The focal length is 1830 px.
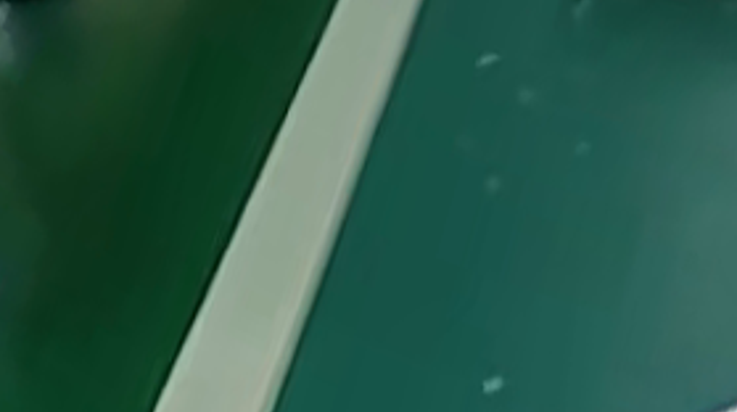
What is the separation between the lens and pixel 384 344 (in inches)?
38.79

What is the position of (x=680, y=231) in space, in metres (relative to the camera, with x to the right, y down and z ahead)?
(0.148, 0.012, 0.888)

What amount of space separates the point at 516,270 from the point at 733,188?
130 millimetres

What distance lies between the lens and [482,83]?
0.874 m

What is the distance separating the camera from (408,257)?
0.928 m

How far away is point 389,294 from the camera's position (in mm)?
952

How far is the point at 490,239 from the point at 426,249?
1.34 inches

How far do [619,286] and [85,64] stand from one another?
1.323 ft

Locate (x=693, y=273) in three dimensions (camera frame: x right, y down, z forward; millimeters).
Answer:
(160, 33, 925)

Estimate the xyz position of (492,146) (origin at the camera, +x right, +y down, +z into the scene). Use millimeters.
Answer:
(56, -27, 842)

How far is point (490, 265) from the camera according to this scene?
0.923 metres

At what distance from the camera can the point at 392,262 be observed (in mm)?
933

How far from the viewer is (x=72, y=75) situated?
45.63 inches

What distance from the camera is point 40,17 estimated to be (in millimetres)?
1105

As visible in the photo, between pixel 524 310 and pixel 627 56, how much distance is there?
15.1 centimetres

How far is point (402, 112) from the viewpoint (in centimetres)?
84.7
